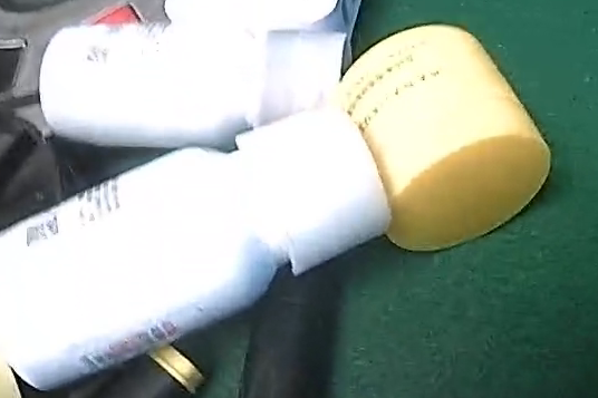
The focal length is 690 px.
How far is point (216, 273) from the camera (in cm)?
12.8
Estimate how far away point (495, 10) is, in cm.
18.4
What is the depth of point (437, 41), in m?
0.14
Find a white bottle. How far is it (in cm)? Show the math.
Pixel: (140, 262)
Edge pixels: (142, 166), (214, 322)
Apparent size = sqrt((214 - 142)^2 + (322 - 166)^2) = 172 px
Real size ≈ 3.4 cm
Depth = focal length * real size / apparent size = 690 * 3.4 / 172 = 13.6 cm
